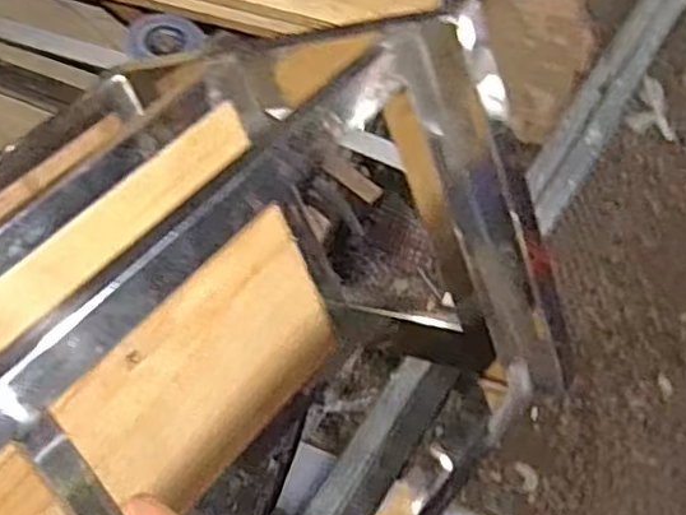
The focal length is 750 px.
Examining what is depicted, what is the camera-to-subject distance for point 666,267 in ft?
6.673

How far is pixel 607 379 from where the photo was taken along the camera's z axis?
1846mm

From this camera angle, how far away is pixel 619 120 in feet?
7.483

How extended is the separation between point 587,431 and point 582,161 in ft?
2.455

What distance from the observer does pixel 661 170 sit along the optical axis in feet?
7.294

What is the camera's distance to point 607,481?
172.2 centimetres

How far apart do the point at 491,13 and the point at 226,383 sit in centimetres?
223.8

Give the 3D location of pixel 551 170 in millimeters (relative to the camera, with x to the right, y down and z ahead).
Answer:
(518, -227, 2114)

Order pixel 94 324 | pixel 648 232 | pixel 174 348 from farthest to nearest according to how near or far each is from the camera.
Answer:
pixel 648 232 > pixel 174 348 > pixel 94 324

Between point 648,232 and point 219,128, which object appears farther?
point 648,232

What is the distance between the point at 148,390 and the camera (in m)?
0.538

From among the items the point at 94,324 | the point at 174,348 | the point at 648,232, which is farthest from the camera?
the point at 648,232

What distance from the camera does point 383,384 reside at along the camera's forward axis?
169.1 centimetres

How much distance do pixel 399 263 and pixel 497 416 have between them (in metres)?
0.416

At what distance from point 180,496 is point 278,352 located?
142 mm

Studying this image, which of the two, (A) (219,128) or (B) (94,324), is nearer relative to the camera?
(B) (94,324)

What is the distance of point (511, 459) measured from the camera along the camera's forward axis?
5.566 feet

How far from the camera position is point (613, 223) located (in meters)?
2.077

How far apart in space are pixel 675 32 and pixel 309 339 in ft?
7.672

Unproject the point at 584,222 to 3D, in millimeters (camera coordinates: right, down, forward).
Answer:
(582, -87, 2058)

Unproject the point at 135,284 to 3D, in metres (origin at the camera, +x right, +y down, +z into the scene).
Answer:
(-0.097, 0.013, 0.338)

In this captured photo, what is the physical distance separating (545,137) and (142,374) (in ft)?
5.953
